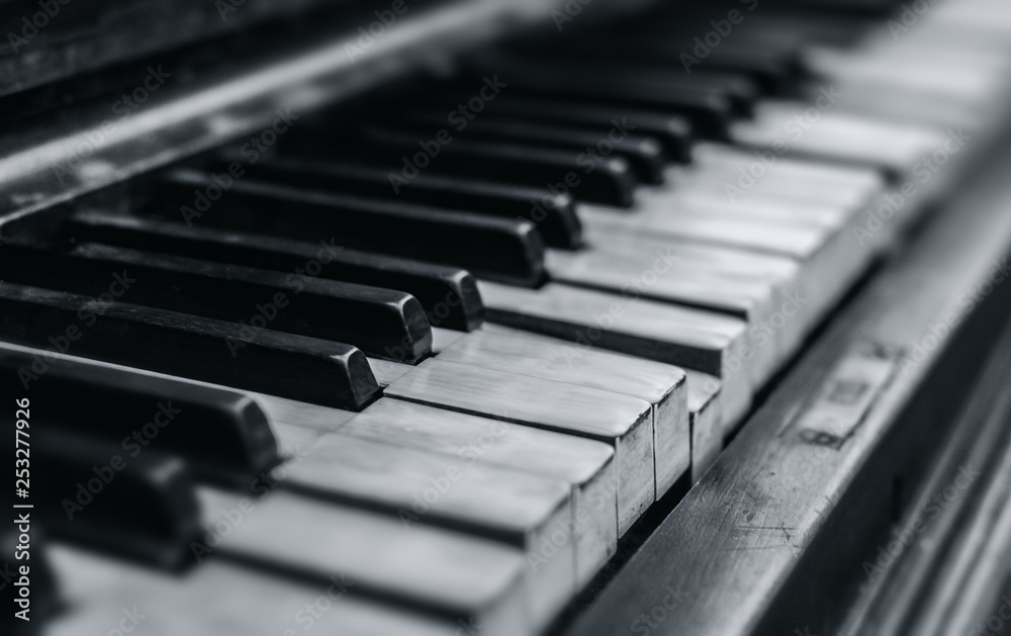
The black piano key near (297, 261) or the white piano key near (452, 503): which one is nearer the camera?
the white piano key

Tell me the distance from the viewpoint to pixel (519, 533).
10.1 inches

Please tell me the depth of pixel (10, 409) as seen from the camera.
11.2 inches

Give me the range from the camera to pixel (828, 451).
12.4 inches

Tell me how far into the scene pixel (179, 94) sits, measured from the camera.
15.6 inches

